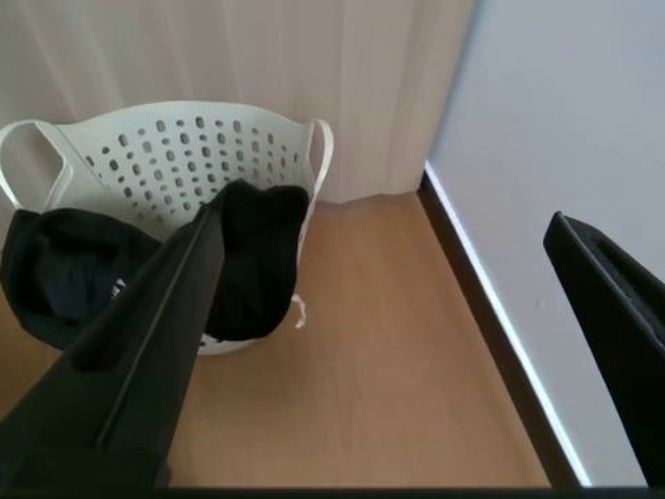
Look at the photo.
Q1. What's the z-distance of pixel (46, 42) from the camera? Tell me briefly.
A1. The estimated depth of pixel (46, 42) from the camera is 67.6 cm.

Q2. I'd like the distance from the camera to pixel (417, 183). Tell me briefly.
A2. The estimated depth of pixel (417, 183) from the camera is 105.5 cm.

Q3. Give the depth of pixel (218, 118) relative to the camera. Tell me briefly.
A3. The estimated depth of pixel (218, 118) from the camera is 81.7 cm.

